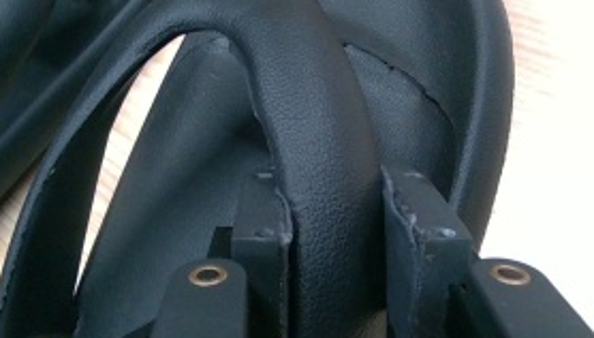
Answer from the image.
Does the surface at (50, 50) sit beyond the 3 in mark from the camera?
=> yes
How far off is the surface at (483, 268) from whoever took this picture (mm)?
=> around 71 mm
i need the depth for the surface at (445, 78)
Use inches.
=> around 5.2 in
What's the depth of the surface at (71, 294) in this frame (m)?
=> around 0.167 m
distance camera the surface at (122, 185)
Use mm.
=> around 177 mm
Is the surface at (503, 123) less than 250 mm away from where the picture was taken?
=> yes
